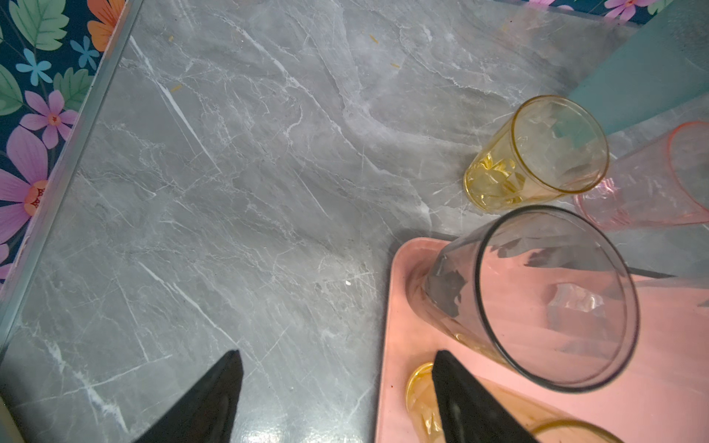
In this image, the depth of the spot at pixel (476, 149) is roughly 30.2 cm.
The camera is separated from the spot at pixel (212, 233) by 25.8 cm.
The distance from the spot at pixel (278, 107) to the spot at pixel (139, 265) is 21.5 cm.
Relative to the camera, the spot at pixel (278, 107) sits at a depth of 29.6 cm.
